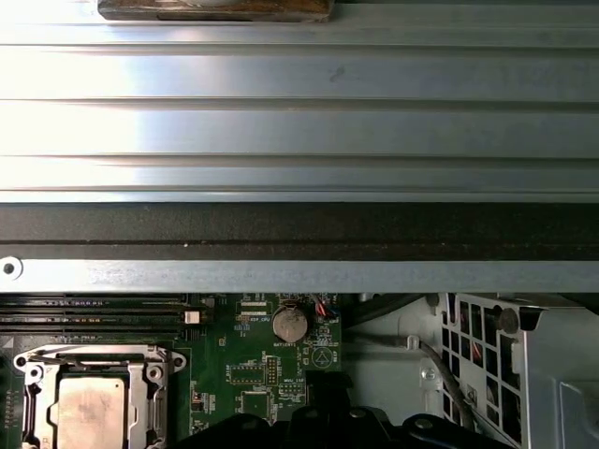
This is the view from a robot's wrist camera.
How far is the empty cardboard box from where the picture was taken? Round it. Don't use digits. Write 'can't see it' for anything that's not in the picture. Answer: can't see it
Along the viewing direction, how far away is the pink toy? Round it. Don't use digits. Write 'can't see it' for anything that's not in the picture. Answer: can't see it
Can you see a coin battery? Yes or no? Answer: Yes.
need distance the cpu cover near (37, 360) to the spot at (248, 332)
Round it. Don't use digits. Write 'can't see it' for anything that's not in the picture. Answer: Twelve centimetres.
